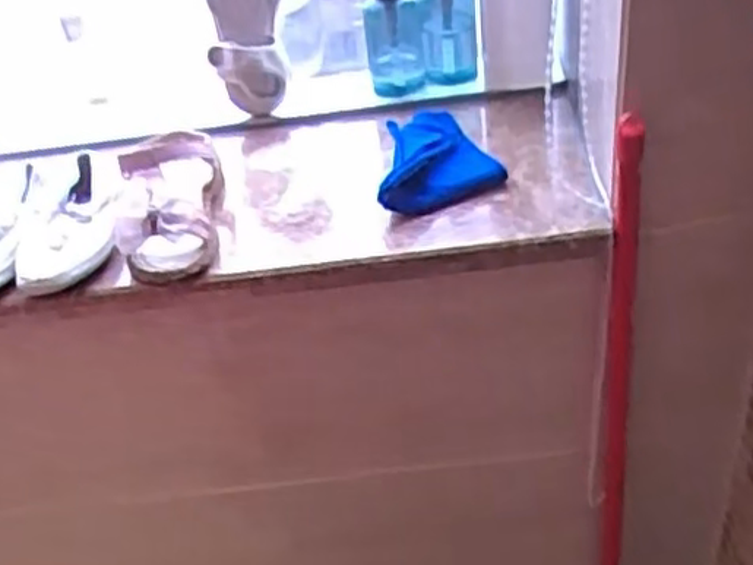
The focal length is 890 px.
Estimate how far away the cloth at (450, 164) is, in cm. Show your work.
Opposite edges: (381, 180), (506, 180)
Actual size ≈ 12.2 cm
Size in pixels = 506 - 381 = 125 px
Distance from the camera = focal length * actual size / size in pixels = 890 * 12.2 / 125 = 86.9 cm
